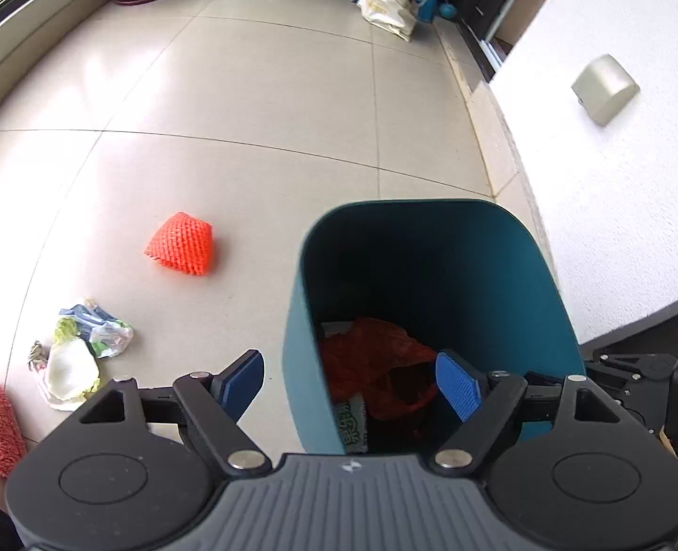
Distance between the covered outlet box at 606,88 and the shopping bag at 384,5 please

Around 87.3 centimeters

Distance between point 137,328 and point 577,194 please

Around 72.0 centimeters

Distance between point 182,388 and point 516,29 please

Around 153.0 centimeters

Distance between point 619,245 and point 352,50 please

Around 87.0 centimeters

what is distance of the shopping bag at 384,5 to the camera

Around 91.9 centimeters

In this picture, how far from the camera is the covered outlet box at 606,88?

Around 36.6 centimeters

